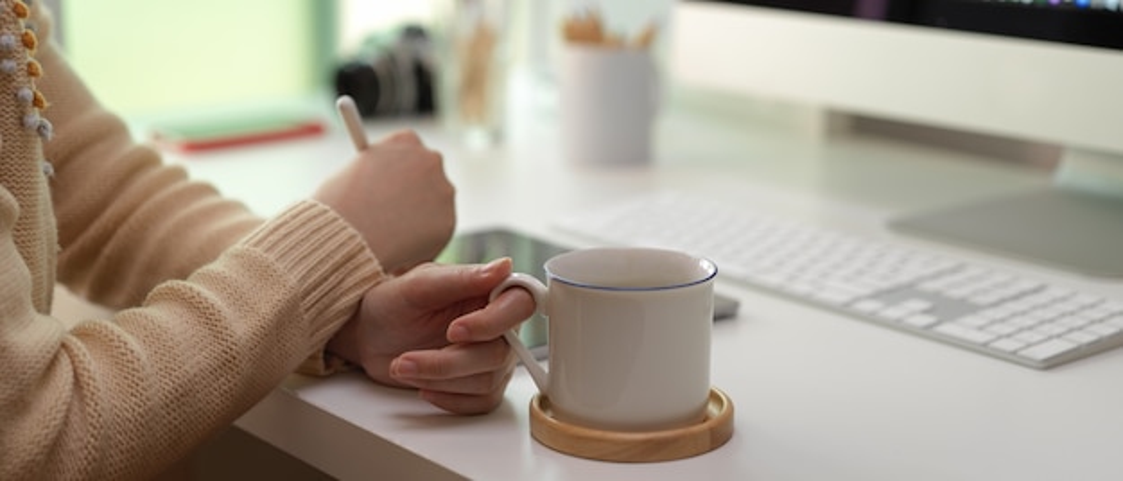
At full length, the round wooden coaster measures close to 0.4 ft.
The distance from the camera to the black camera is 7.5 ft.
